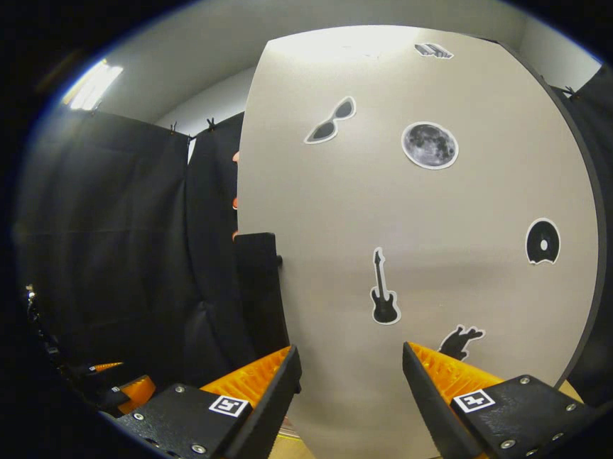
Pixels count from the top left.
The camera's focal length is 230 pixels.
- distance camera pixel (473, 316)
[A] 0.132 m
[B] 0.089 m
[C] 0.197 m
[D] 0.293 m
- A
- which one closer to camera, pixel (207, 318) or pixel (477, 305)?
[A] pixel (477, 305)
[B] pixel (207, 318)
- A
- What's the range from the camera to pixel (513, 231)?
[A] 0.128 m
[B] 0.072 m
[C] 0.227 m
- A
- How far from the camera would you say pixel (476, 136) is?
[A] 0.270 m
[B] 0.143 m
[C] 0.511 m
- B
